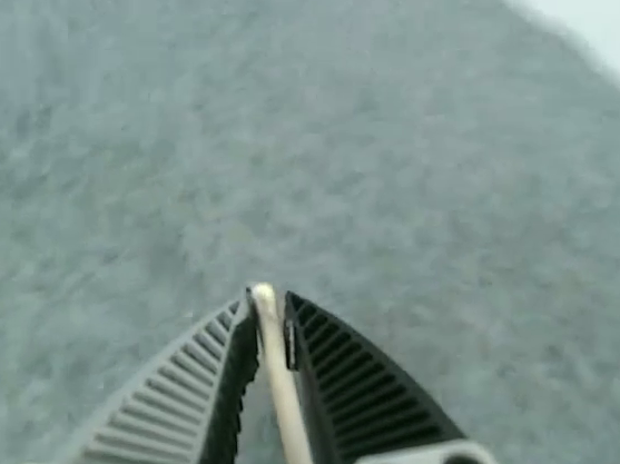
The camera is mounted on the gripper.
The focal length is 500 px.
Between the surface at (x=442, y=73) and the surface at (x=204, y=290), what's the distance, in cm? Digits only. 19.9
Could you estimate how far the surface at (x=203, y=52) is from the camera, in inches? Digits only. 10.1
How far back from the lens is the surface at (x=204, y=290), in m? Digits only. 0.199
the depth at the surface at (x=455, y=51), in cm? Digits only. 31.7
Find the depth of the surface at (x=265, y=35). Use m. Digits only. 0.277
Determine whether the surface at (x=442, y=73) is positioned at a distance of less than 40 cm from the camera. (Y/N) Y.
